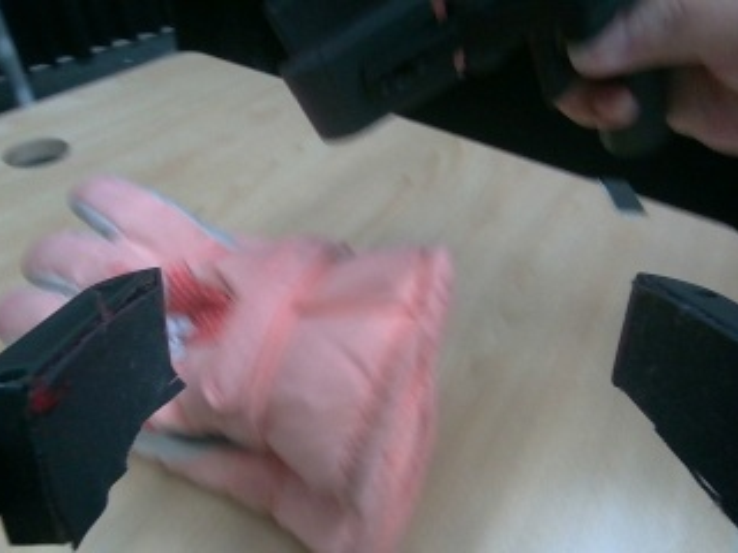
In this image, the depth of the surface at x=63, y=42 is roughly 1982 mm.
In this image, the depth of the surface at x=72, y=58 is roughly 2042 mm.
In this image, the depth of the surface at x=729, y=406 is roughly 73 mm.
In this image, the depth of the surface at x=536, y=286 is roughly 326 mm.
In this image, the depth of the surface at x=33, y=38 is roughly 1885 mm.
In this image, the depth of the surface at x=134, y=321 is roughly 81 mm.
